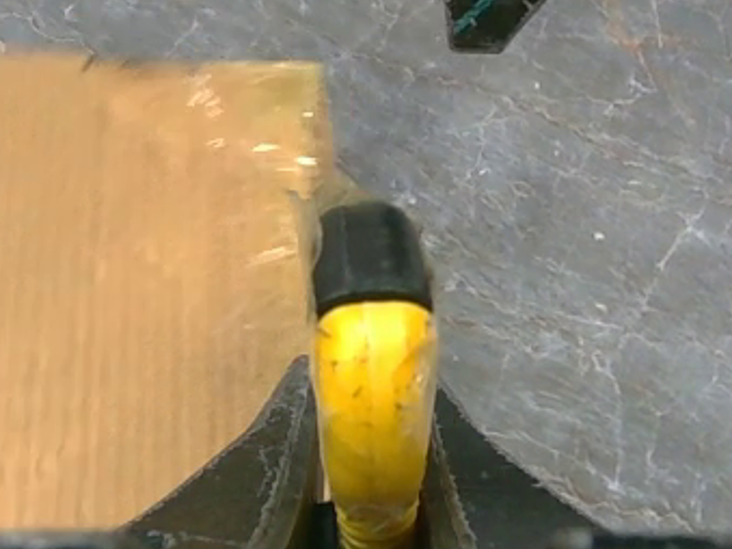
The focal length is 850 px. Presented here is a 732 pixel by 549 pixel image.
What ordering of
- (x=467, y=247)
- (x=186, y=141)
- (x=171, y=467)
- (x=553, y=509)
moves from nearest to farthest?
1. (x=553, y=509)
2. (x=171, y=467)
3. (x=186, y=141)
4. (x=467, y=247)

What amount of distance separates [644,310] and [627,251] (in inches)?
0.83

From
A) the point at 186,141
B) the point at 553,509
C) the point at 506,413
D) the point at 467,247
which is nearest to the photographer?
the point at 553,509

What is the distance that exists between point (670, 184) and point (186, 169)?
172 mm

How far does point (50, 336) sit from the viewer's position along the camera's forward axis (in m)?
0.199

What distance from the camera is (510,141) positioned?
0.294 metres

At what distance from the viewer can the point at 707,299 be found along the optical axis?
277 millimetres

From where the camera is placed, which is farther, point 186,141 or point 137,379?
point 186,141

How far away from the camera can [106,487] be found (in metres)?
0.186

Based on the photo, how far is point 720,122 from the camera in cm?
31.0

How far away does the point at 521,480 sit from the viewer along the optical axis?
97 mm

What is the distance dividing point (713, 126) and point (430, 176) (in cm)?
11.2

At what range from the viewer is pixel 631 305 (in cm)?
27.3

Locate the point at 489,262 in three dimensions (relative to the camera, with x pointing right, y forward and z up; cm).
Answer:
(4.0, 27.3, 0.4)

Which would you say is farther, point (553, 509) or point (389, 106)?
point (389, 106)

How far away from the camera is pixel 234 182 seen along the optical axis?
0.722ft

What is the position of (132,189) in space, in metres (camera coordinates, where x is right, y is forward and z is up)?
(-0.059, 0.215, 0.022)

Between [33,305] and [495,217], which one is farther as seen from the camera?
[495,217]

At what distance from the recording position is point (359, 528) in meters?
0.091

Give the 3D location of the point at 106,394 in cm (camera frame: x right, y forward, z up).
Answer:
(-5.9, 19.4, -2.7)

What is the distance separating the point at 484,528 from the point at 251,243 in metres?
0.141

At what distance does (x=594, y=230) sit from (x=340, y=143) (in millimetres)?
91
